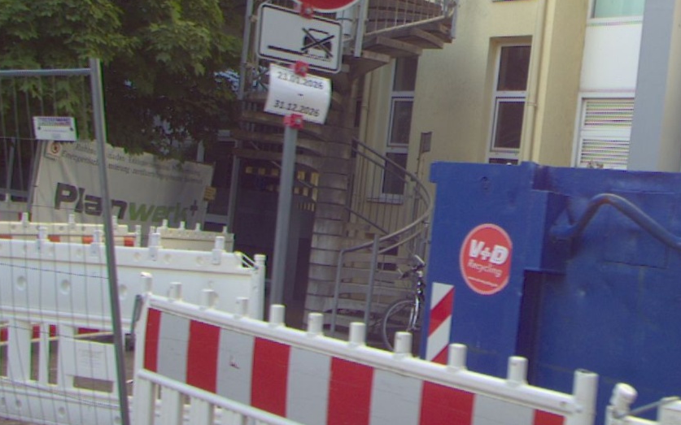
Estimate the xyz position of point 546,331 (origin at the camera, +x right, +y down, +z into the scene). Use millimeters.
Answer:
(948, 530, 3599)

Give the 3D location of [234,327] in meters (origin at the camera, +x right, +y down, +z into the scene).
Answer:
(-0.50, 0.55, 4.06)

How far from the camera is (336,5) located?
148 inches

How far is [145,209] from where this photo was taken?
393 inches

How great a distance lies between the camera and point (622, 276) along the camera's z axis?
10.9 feet

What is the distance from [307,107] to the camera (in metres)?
9.35

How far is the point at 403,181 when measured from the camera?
11.7 meters

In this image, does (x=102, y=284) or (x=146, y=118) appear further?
(x=146, y=118)

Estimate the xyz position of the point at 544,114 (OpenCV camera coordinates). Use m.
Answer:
(2.69, -1.26, 10.38)

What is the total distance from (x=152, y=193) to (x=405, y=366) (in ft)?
12.2

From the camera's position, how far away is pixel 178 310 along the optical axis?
416cm

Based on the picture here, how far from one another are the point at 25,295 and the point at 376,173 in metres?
7.95

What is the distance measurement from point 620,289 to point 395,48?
585 centimetres

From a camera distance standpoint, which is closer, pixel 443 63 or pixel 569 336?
pixel 569 336

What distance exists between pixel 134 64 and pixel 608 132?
6.15m

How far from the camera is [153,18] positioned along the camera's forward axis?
862 centimetres

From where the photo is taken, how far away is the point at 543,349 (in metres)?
3.60

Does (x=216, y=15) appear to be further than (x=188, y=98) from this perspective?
No

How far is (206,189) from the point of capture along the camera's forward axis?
11.4 metres

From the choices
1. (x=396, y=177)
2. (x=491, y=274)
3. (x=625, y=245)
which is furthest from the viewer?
(x=396, y=177)

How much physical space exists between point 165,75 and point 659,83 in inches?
229

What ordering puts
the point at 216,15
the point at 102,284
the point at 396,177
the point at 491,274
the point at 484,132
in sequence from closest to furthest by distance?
the point at 491,274 < the point at 102,284 < the point at 216,15 < the point at 484,132 < the point at 396,177

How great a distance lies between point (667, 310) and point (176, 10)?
6.41m
